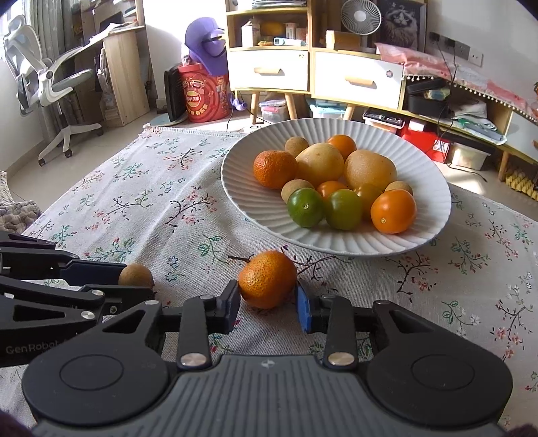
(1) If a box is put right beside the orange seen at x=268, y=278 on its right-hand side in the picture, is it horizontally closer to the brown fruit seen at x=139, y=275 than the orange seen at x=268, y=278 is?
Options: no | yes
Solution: no
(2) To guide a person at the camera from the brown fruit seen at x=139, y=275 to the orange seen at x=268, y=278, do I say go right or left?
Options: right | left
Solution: right
